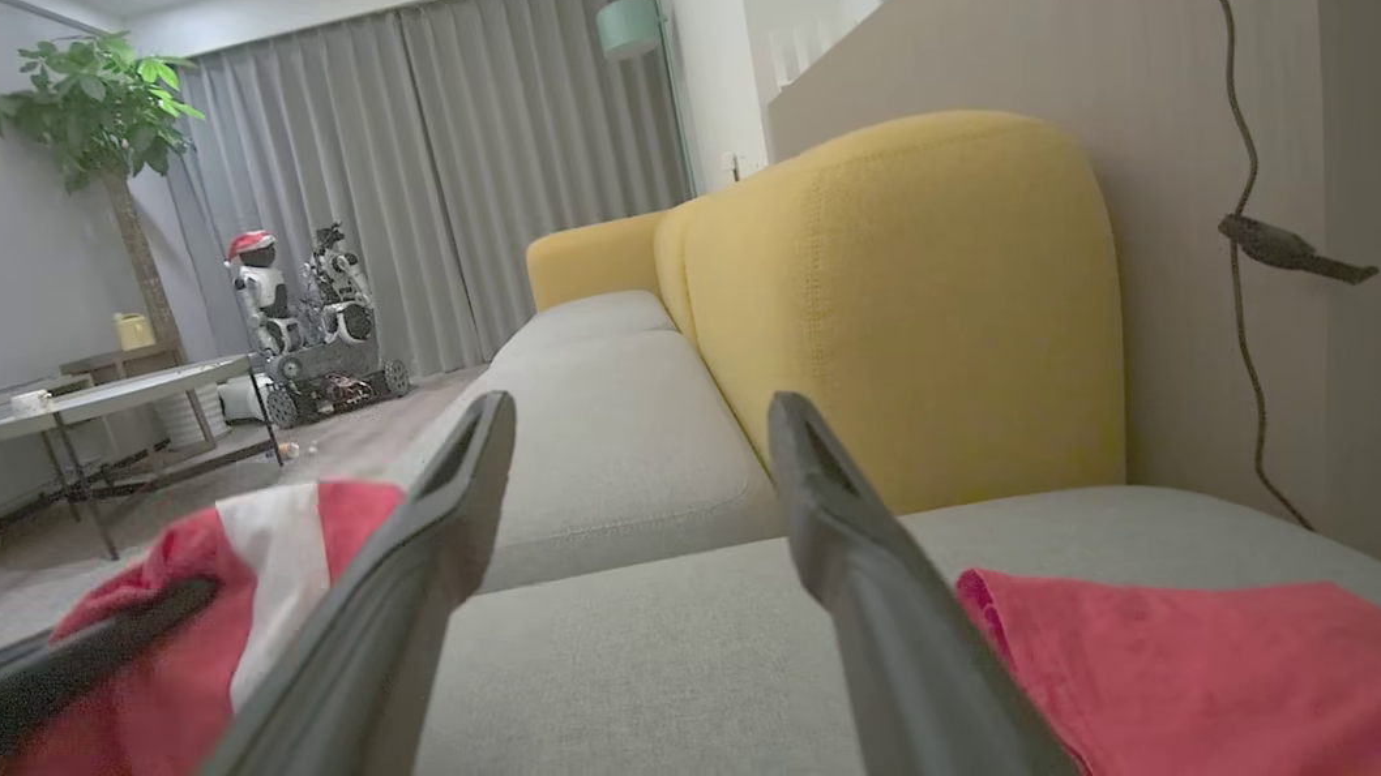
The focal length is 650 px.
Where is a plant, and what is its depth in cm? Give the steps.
Location: (95, 108)
Opposite edges: (77, 36), (102, 172)
Size in the image = √((102 - 77)² + (172 - 36)²) = 138 px
True size ≈ 59.2 cm
Depth = focal length × true size / size in the image = 650 × 59.2 / 138 = 278.8 cm
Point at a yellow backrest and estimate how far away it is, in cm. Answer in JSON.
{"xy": [890, 278], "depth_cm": 56.5}
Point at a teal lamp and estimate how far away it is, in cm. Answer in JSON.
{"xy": [629, 21], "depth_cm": 316.2}
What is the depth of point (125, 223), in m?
3.09
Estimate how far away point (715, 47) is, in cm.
226.6
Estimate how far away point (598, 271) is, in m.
2.95
